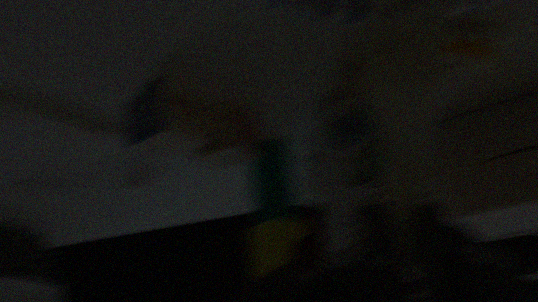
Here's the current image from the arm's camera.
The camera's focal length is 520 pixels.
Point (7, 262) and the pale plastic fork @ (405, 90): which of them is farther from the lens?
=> Point (7, 262).
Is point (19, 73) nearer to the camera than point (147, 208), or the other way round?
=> Point (19, 73).
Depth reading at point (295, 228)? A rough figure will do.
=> 36 centimetres.
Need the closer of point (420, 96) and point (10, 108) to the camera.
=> Point (420, 96).
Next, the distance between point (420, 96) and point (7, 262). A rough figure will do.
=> 42 centimetres.
